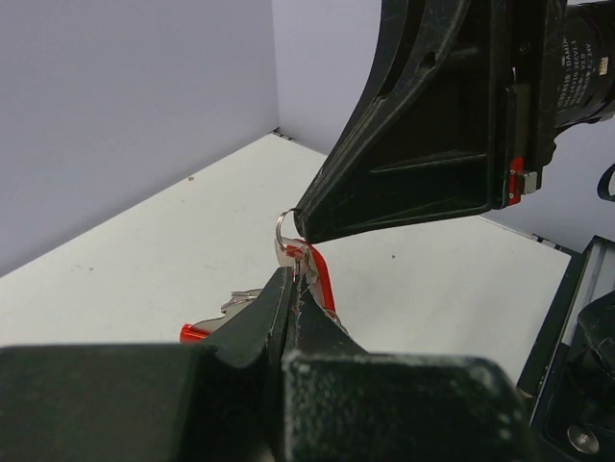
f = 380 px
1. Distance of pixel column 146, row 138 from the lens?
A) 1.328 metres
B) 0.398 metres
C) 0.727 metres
C)
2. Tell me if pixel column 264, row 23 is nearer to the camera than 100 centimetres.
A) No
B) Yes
B)
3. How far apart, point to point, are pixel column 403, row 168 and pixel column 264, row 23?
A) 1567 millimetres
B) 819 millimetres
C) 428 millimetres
B)
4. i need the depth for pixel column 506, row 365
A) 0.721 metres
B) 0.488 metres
B)
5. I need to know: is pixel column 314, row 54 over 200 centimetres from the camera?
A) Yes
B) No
B)
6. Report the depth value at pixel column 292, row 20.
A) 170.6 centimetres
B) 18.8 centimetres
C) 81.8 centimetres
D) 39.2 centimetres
C)
